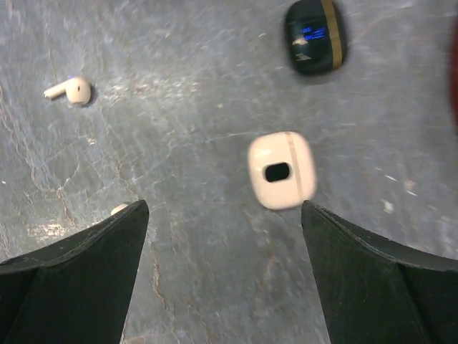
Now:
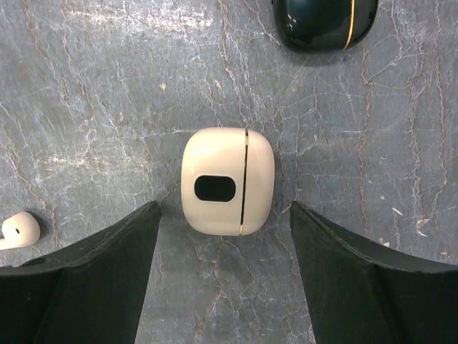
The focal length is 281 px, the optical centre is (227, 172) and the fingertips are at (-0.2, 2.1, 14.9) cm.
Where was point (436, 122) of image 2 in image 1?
[402, 113]
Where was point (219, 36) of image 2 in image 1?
[254, 71]
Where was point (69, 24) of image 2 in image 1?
[158, 72]
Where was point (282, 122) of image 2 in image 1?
[301, 122]
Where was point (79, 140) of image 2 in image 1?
[163, 147]
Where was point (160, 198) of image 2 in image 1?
[222, 184]
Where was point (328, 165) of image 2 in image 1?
[337, 148]
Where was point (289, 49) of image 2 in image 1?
[299, 75]
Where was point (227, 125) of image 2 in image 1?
[265, 127]
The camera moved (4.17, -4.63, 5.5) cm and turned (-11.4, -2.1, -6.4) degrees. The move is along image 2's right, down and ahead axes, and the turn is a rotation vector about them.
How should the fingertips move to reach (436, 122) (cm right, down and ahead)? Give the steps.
In image 1: (402, 113)
Lens distortion: small
Without the rotation = (402, 113) rotated by (11.4, 2.1, 6.4) degrees = (437, 72)
Disparity in y = 72 - 122 = -50 px
Pixels from centre = 72 - 172 = -100 px
Depth = (focal length × move down - pixels from centre × move ahead) / disparity = (281 × (-4.63) - (-100) × 5.5) / (-50) = (-1301.03 - (-550)) / (-50) = -751.03 / (-50) = 15.0 cm
Right of the camera = (x - centre x) × depth / focal length = (436 - 227) × 15.0 / 281 = 11.2 cm
Down from the camera = (y - centre y) × depth / focal length = (122 - 172) × 15.0 / 281 = -2.7 cm
Offset = (right, down, depth) - fingertips = (11.2, -2.7, 15.0) - (-0.2, 2.1, 14.9) = (11.4, -4.8, 0.1) cm
Would the fingertips close on that exact spot? no
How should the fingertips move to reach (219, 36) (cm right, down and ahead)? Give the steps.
In image 1: (254, 71)
Lens distortion: small
Without the rotation = (254, 71) rotated by (11.4, 2.1, 6.4) degrees = (283, 6)
Disparity in x = 283 - 219 = 64 px
Pixels from centre = 283 - 227 = 56 px
Depth = (focal length × move right - pixels from centre × move ahead) / disparity = (281 × 4.17 - 56 × 5.5) / 64 = (1171.77 - 308) / 64 = 863.77 / 64 = 13.5 cm
Right of the camera = (x - centre x) × depth / focal length = (219 - 227) × 13.5 / 281 = -0.4 cm
Down from the camera = (y - centre y) × depth / focal length = (36 - 172) × 13.5 / 281 = -6.5 cm
Offset = (right, down, depth) - fingertips = (-0.4, -6.5, 13.5) - (-0.2, 2.1, 14.9) = (-0.2, -8.6, -1.4) cm
Would the fingertips close on that exact spot? no
